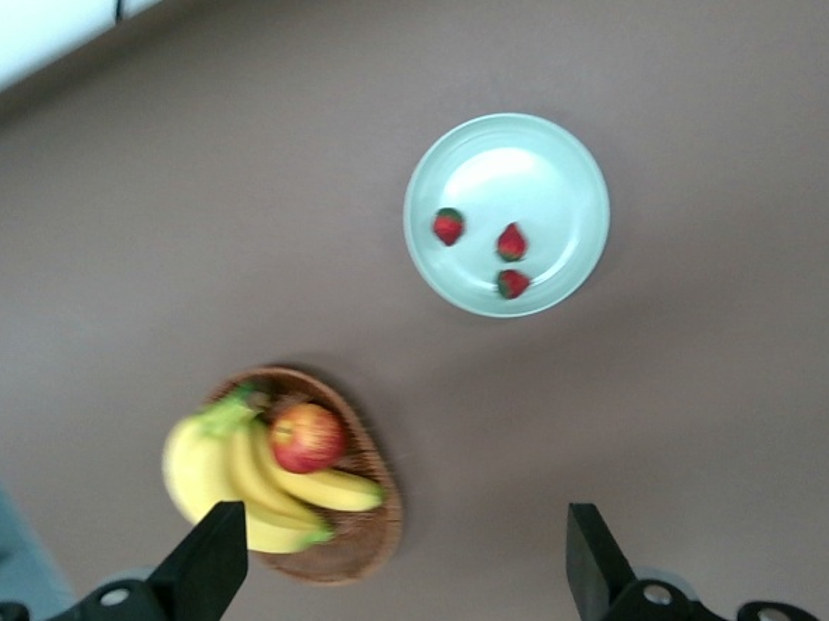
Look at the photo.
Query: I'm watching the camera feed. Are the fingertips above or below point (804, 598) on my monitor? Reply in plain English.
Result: In the camera image, the fingertips are above point (804, 598).
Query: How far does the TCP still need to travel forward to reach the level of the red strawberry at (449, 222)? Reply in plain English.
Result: 15.0 inches ahead.
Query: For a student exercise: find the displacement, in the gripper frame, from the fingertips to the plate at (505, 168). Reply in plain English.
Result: 2.8 inches to the right, 6.6 inches up and 15.5 inches forward to get there.
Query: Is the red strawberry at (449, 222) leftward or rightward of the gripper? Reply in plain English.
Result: My answer: right.
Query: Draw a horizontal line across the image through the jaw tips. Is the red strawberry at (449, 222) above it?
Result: Yes.
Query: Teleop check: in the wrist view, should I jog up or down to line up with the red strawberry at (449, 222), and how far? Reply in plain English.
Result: 4.5 inches up in the wrist view.
